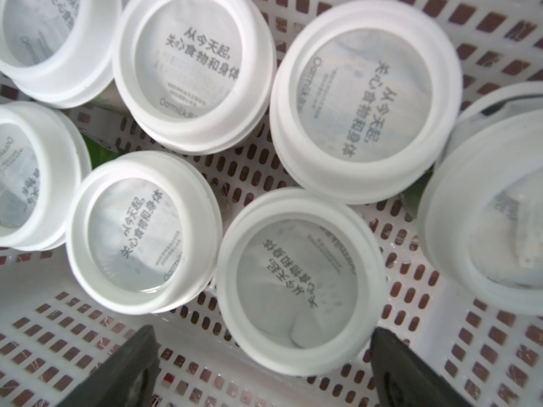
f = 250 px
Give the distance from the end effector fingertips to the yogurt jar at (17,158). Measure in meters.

0.150

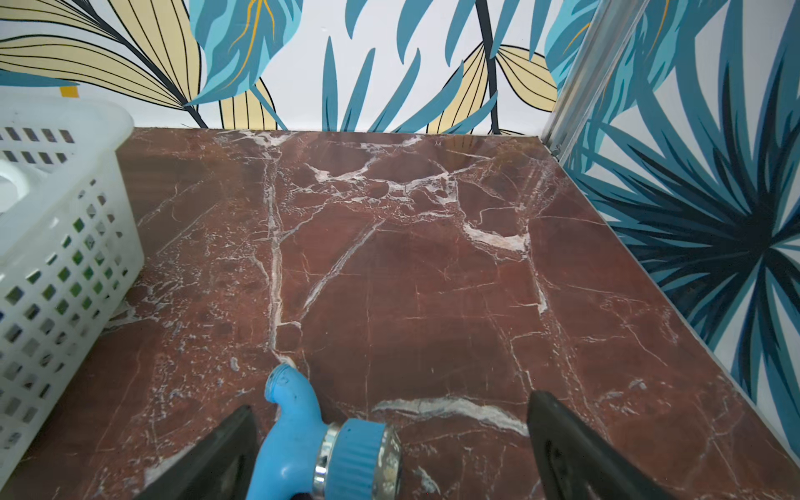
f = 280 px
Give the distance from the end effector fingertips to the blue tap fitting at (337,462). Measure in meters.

0.058

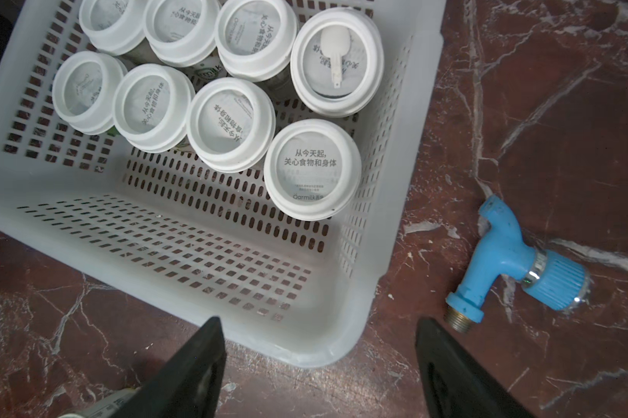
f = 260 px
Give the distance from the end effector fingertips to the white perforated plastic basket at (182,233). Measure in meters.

0.208

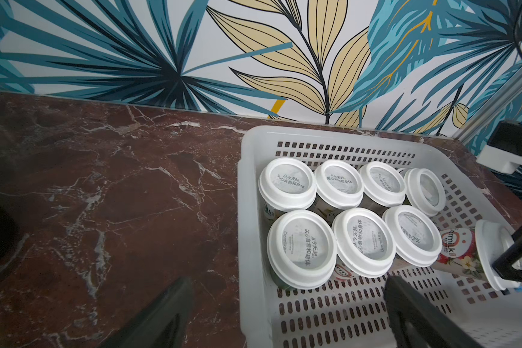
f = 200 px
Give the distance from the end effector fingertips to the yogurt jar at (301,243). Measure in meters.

0.115

